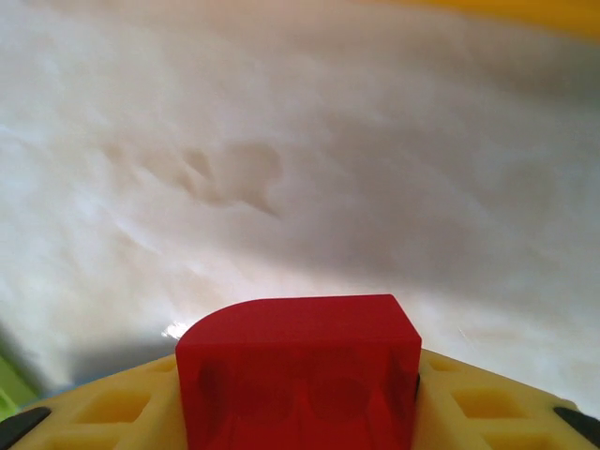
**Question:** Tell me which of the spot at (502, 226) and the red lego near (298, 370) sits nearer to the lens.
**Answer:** The red lego near (298, 370)

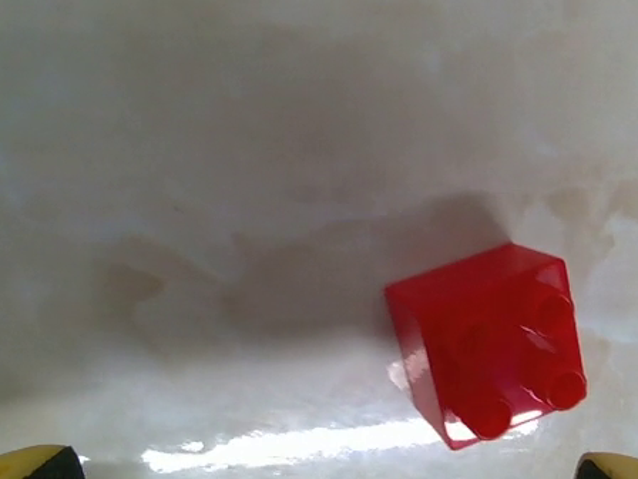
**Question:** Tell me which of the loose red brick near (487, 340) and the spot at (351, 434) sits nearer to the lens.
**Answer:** The loose red brick near (487, 340)

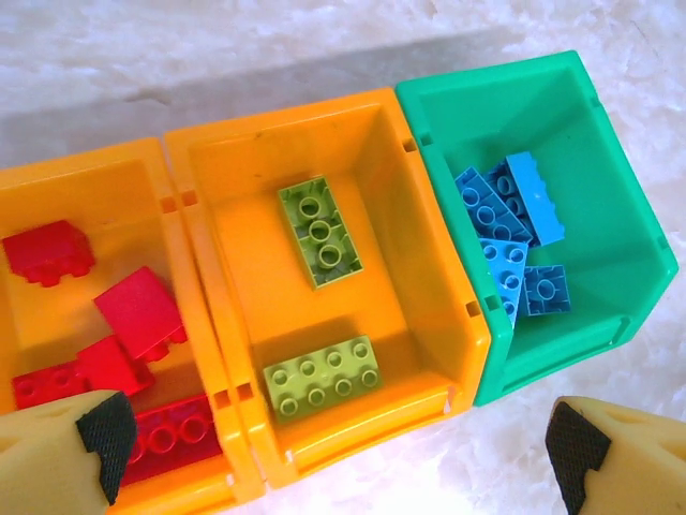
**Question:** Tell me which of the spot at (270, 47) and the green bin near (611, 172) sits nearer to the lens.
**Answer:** The green bin near (611, 172)

